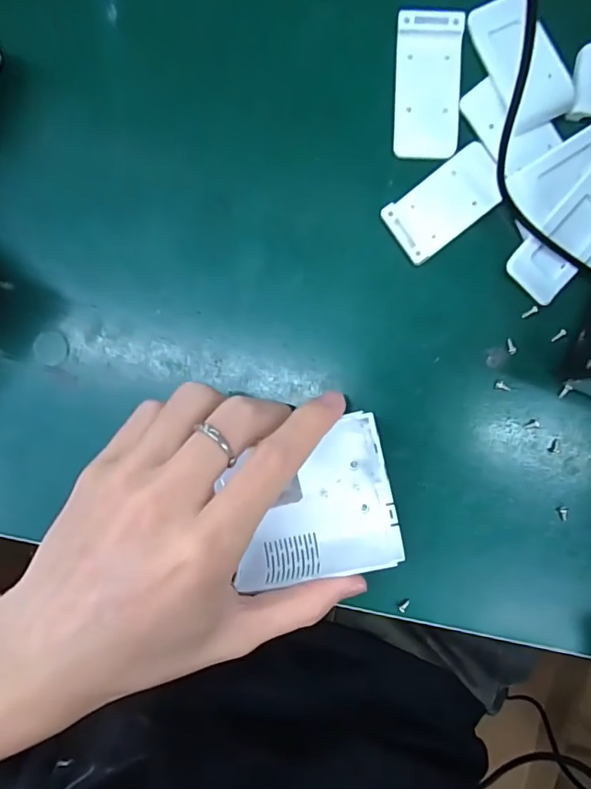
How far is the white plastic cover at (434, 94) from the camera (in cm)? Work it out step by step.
Opposite edges: (432, 9), (423, 159)
Real size ≈ 6.5 cm
Apparent size = √((432 − 423)² + (159 − 9)²) = 150 px
Focal length ≈ 480 px
Depth = focal length × real size ÷ apparent size = 480 × 6.5 ÷ 150 = 20.8 cm
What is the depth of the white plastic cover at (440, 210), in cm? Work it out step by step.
Opposite edges: (394, 238), (495, 163)
Real size ≈ 5.7 cm
Apparent size = √((495 − 394)² + (238 − 163)²) = 126 px
Depth = focal length × real size ÷ apparent size = 480 × 5.7 ÷ 126 = 21.7 cm
